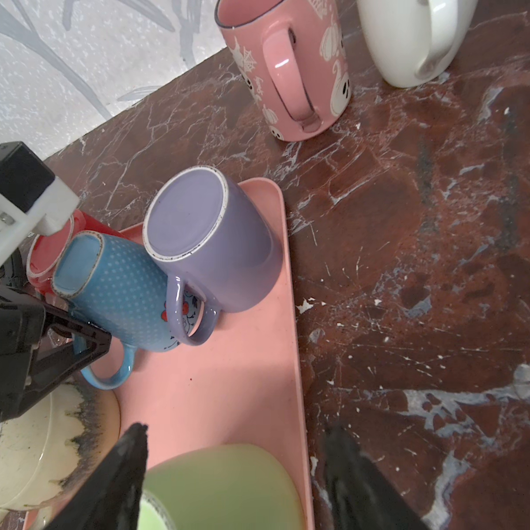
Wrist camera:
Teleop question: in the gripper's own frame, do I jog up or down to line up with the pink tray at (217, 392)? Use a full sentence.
For pointing at the pink tray at (217, 392), the required vertical shift in the end effector's frame is down.
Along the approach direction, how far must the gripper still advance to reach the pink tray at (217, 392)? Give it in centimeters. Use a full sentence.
The axial distance from the jaws to the pink tray at (217, 392) is 11.0 cm.
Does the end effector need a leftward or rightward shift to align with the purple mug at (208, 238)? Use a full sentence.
Relative to the end effector, the purple mug at (208, 238) falls on the left.
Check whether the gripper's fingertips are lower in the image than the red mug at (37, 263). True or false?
True.
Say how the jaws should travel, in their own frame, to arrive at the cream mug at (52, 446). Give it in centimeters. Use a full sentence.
In the end effector's own frame, reaching the cream mug at (52, 446) takes a move of 12.8 cm to the left, 11.9 cm down and 7.9 cm forward.
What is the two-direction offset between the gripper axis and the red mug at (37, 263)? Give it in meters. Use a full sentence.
Aligning the claw with the red mug at (37, 263) in the gripper frame takes 0.186 m to the left and 0.041 m down.
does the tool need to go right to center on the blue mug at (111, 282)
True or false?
False
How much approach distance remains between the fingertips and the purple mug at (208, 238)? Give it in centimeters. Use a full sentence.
The gripper's remaining advance to be level with the purple mug at (208, 238) is 11.4 cm.
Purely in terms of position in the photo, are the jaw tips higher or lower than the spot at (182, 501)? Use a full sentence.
In the photo, the jaw tips appear higher than the spot at (182, 501).
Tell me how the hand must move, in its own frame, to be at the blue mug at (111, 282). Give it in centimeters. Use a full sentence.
In the end effector's frame, the offset from the fingertips to the blue mug at (111, 282) is 8.6 cm to the left, 2.1 cm down and 13.2 cm forward.
